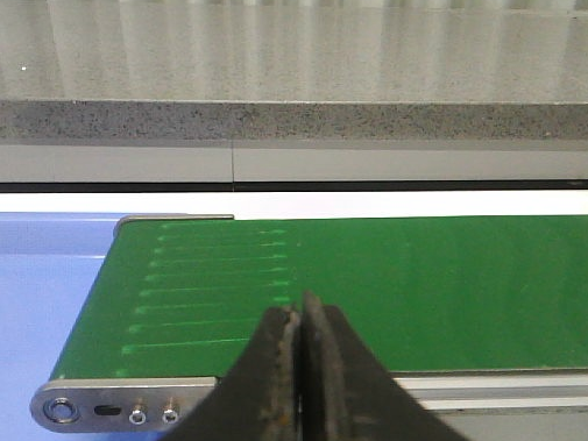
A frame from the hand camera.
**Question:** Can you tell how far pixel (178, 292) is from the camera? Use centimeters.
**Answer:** It's about 31.9 cm away.

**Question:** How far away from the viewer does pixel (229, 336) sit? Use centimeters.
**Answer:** It's 28.7 cm away.

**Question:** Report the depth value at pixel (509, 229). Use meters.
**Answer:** The camera is 0.383 m from pixel (509, 229).

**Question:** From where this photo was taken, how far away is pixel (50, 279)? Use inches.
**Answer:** Roughly 17.4 in from the viewpoint.

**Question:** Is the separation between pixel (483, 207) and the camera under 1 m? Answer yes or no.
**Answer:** Yes.

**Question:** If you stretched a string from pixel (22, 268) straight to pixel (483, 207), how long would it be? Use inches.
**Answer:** They're about 16.0 in apart.

